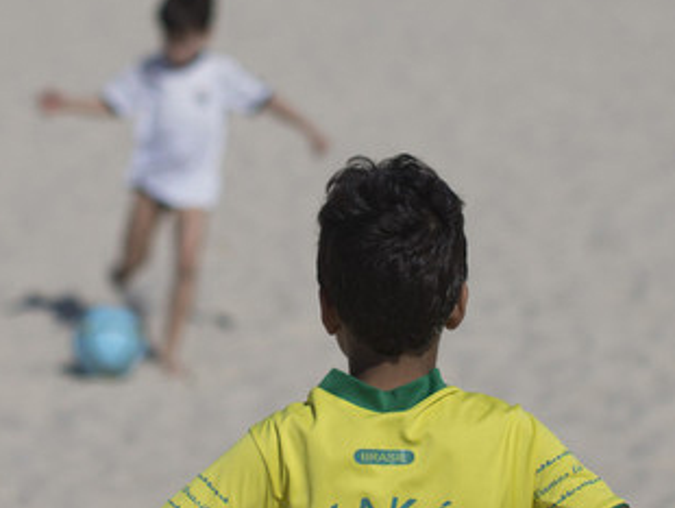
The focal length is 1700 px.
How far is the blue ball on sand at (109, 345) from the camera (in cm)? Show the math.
Edges: (109, 303), (109, 377)
Actual size: about 26.1 cm
Apparent size = 377 - 303 = 74 px
Depth = focal length * actual size / apparent size = 1700 * 26.1 / 74 = 599.6 cm
